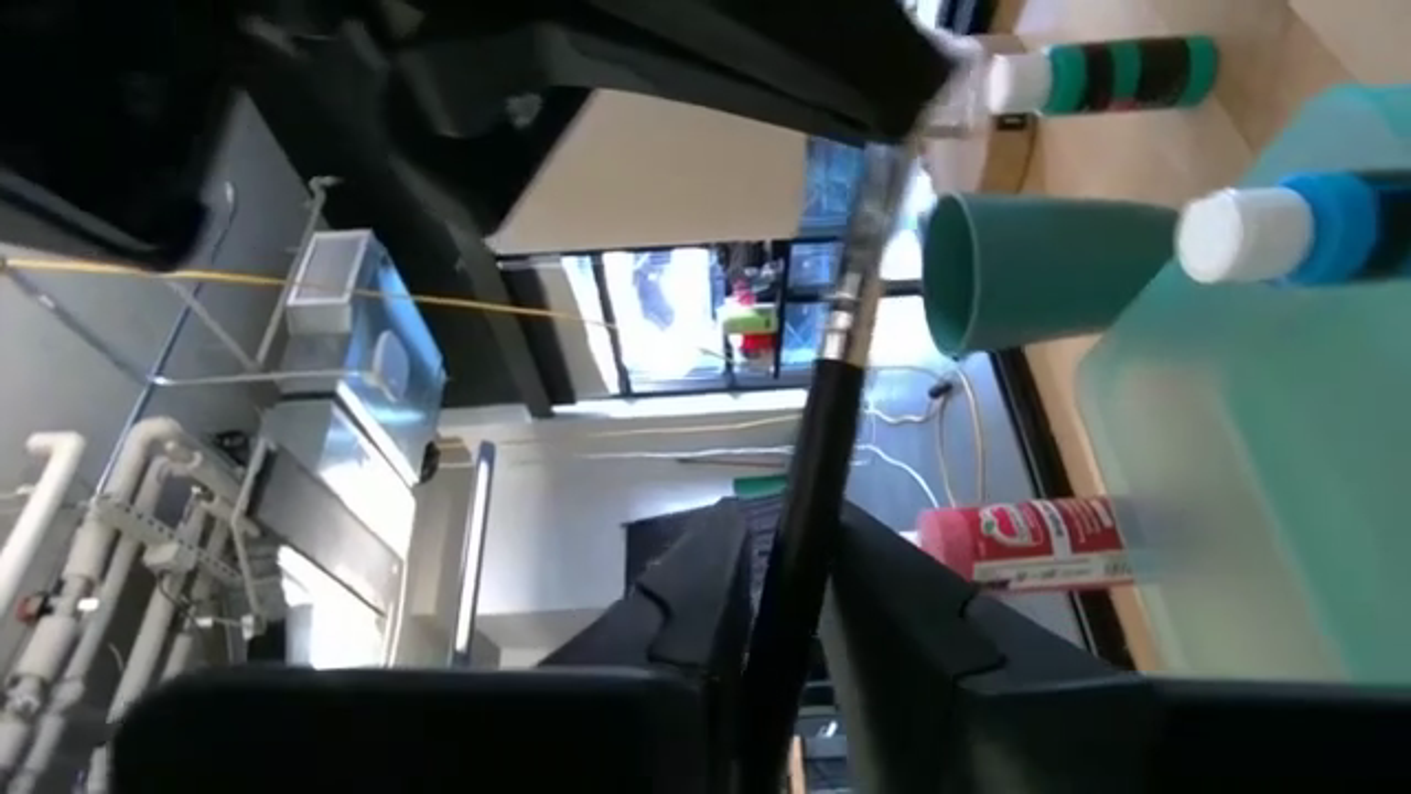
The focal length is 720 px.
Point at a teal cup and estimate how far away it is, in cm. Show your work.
Location: (1041, 263)
Opposite edges: (1050, 199), (1050, 338)
Size in pixels = 338 − 199 = 139 px
Real size ≈ 6.8 cm
Distance from the camera = focal length × real size ÷ size in pixels = 720 × 6.8 ÷ 139 = 35.2 cm
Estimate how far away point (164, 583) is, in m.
2.404
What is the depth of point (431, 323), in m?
4.376
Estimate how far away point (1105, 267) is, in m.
0.342
